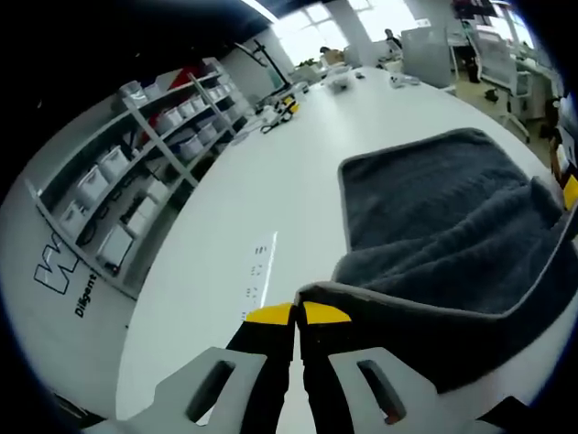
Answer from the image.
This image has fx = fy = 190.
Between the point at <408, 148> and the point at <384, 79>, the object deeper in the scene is the point at <384, 79>.
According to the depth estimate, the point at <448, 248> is 149 mm from the camera.
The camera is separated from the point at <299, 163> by 497 mm.
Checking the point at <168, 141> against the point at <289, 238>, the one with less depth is the point at <289, 238>.
